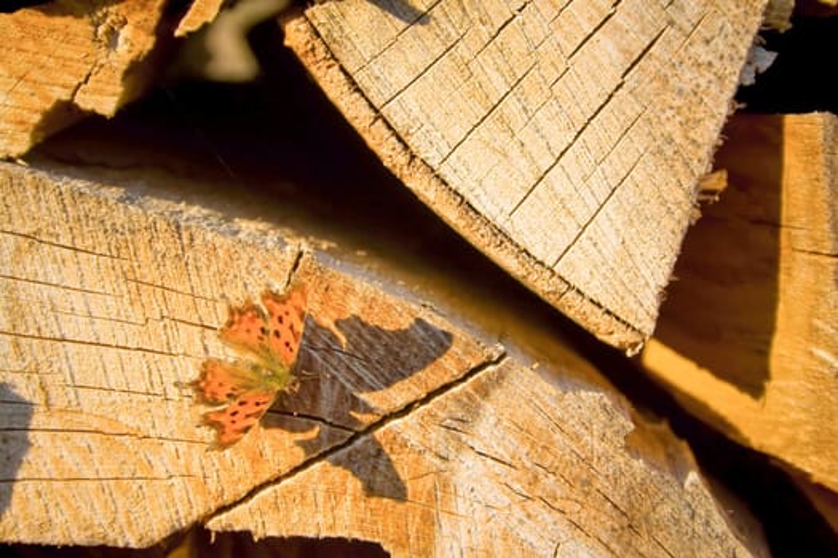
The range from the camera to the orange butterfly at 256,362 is 35 cm.
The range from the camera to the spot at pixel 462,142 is 35 cm.
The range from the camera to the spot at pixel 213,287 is 36 cm.
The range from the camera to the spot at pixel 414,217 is 42 cm.
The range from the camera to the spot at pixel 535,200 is 36 cm.
